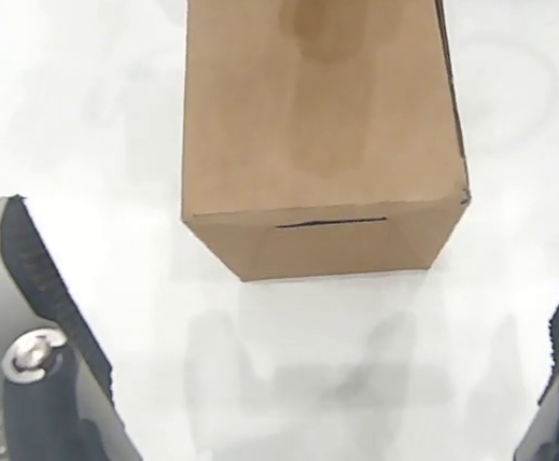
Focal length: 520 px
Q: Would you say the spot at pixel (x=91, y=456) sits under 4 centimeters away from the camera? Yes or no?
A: No.
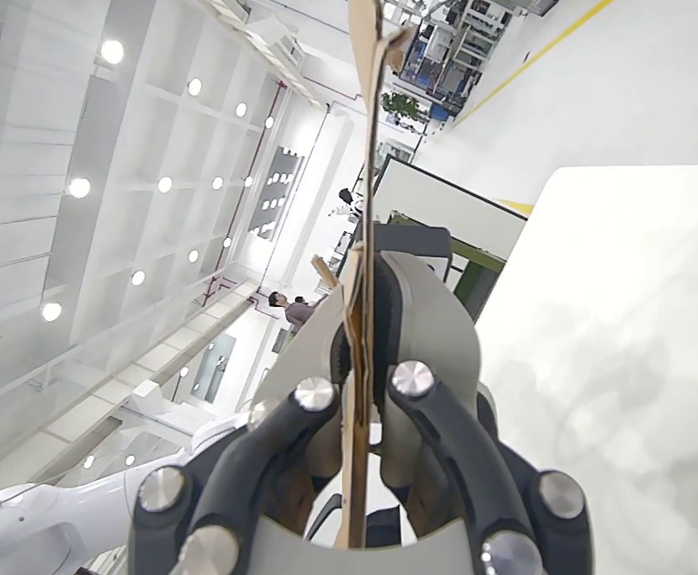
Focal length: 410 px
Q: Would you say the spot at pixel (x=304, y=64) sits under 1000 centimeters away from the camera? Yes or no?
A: Yes.
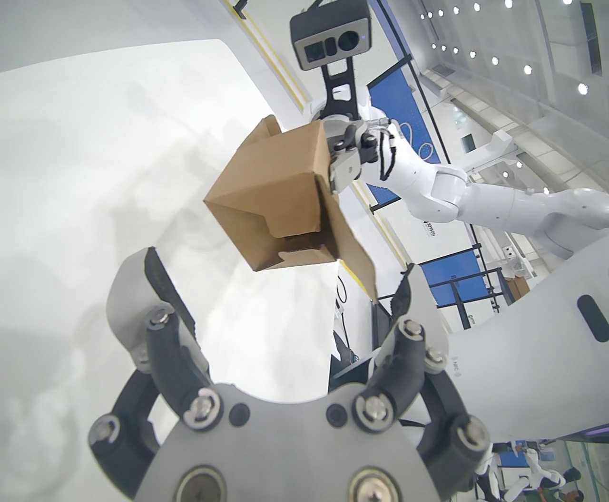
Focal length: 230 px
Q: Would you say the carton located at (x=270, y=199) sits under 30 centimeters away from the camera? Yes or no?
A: Yes.
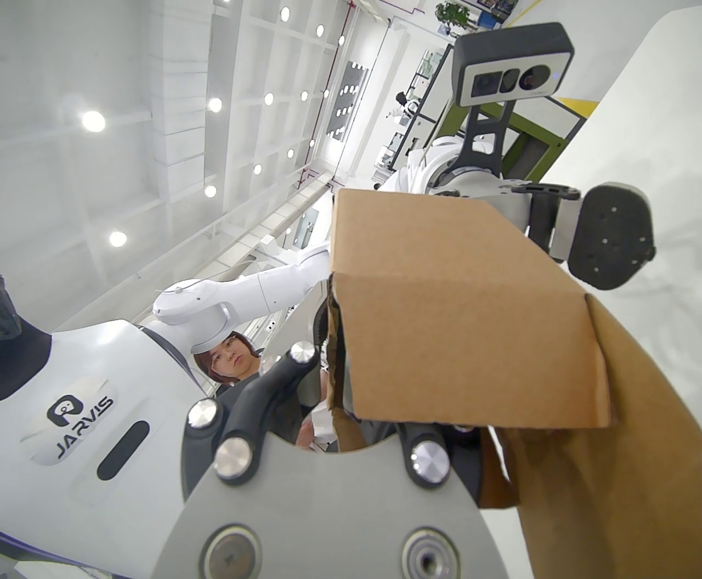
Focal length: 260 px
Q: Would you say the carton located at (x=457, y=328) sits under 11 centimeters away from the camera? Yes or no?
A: Yes.
